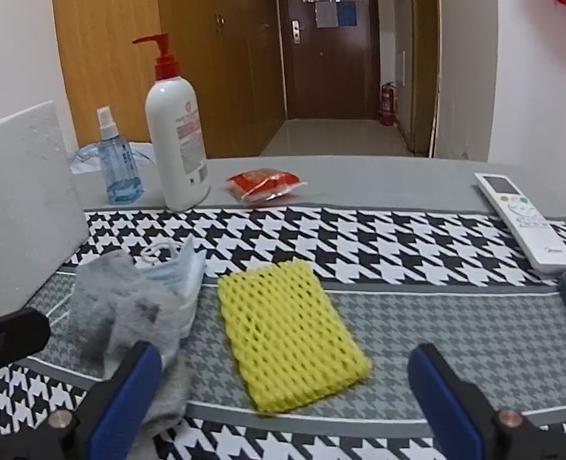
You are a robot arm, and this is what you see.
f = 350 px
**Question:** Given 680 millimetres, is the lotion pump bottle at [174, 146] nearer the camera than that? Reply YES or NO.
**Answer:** YES.

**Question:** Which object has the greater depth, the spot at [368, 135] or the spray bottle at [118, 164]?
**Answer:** The spot at [368, 135].

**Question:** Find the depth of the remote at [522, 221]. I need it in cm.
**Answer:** 27.7 centimetres.

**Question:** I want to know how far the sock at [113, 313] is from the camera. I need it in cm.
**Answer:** 18.0 centimetres.

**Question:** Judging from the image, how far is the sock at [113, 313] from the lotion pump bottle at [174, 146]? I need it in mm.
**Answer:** 215 millimetres.

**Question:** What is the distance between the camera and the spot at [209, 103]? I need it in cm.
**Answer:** 175.9 centimetres.

